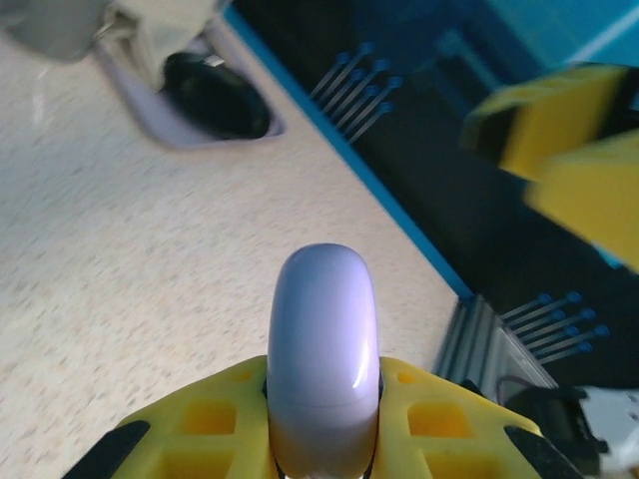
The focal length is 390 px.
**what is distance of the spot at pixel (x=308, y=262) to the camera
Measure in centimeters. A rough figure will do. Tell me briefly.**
Roughly 7 centimeters.

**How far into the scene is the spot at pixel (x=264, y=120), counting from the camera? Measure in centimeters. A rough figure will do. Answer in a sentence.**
The depth is 53 centimeters.

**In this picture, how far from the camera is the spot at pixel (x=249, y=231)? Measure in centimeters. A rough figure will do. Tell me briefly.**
About 44 centimeters from the camera.

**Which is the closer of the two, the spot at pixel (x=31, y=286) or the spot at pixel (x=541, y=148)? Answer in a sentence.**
The spot at pixel (x=541, y=148) sits closer.

